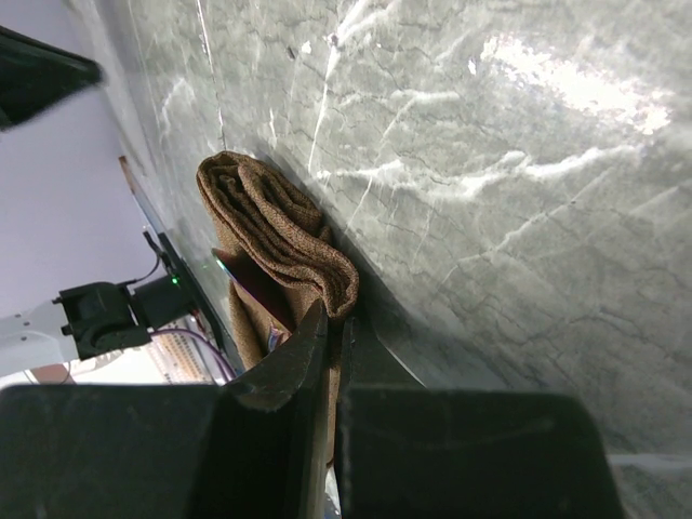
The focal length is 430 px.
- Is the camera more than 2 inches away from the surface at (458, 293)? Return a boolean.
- True
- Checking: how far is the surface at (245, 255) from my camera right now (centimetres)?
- About 17.2 centimetres from the camera.
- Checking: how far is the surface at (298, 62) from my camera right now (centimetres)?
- Close to 11.8 centimetres.
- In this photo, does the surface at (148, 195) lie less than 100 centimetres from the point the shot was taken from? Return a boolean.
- True
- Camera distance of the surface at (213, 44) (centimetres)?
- It's 16.4 centimetres away.
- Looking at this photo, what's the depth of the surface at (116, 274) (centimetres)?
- Looks like 84.3 centimetres.
